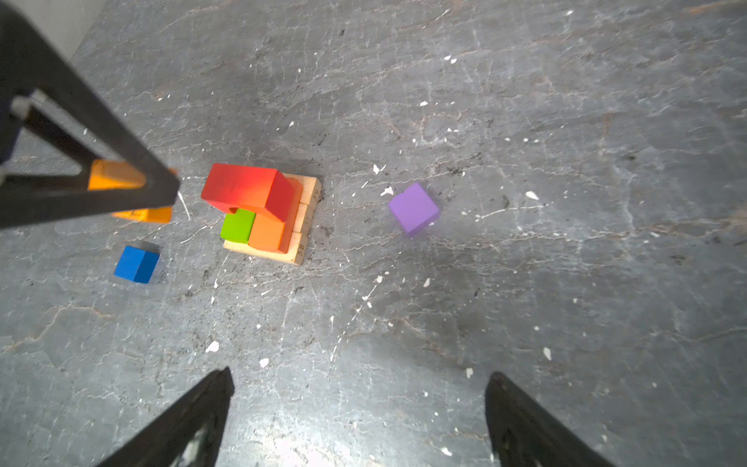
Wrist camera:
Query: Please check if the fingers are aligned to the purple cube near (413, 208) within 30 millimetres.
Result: no
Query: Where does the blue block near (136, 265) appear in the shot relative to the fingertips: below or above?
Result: above
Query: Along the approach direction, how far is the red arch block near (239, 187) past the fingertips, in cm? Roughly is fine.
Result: ~13 centimetres
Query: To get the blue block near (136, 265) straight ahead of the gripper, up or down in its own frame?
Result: down
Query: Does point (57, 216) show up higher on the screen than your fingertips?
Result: yes
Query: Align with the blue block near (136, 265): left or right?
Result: left
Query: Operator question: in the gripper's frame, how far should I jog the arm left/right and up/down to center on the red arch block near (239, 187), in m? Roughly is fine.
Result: 0.09 metres left, 0.03 metres up
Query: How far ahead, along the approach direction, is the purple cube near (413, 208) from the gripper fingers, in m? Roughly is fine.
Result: ~0.13 metres
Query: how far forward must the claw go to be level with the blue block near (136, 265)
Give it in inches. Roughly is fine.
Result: ~6 inches
